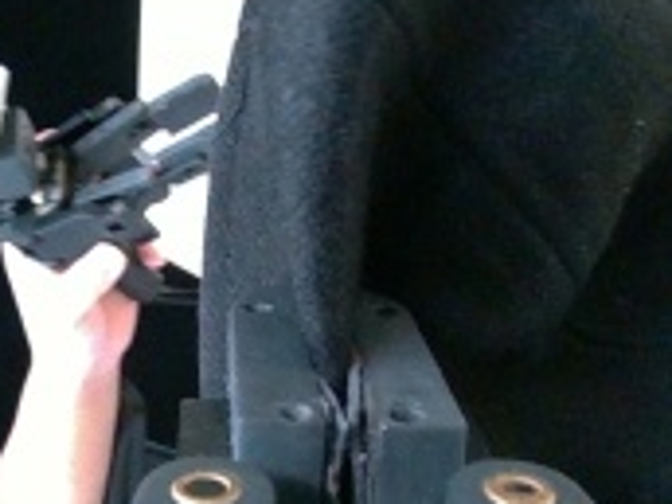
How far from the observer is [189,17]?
1.876 ft

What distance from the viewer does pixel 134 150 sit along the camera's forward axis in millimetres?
471

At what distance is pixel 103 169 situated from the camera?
471mm

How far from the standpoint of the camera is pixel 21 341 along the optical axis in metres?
1.407

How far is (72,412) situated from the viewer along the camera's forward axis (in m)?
0.487

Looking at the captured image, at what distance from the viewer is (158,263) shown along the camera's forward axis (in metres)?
0.464

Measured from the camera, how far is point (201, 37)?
559 millimetres

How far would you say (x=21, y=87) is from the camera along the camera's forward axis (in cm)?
130.4
